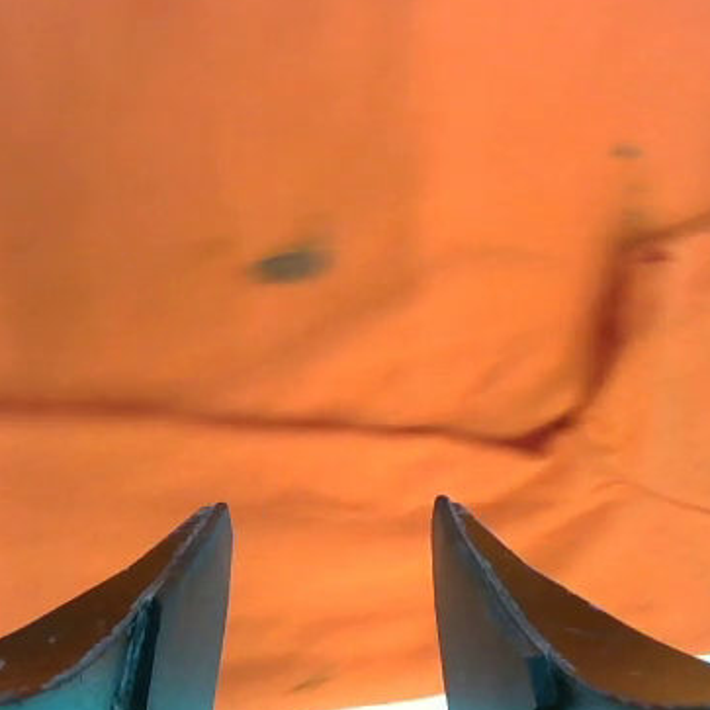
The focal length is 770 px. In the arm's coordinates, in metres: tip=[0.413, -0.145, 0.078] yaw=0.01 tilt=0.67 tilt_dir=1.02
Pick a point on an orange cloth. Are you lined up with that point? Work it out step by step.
Orange cloth: at (622, 200)
Where the gripper would land if it went straight down: (235, 425)
Error right in the image: about 0.125 m
Error up in the image: about 0.056 m
Image right, in the arm's axes = (cos(yaw), sin(yaw)) = (cos(0.01), sin(0.01)) = (1.000, 0.010)
Image up, in the arm's axes = (-sin(yaw), cos(yaw)) = (-0.010, 1.000)
Move = error right * image right + error up * image up = 0.125 * (1.000, 0.010) + 0.056 * (-0.010, 1.000) = (0.124, 0.057) m
Goal = tip + move = (0.413, -0.145) + (0.124, 0.057) = (0.537, -0.088) m
Distance to move = sqrt(0.124^2 + 0.057^2) = 0.136 m
Lined up (within 0.02 m)? 0.136 >= 0.02, so no
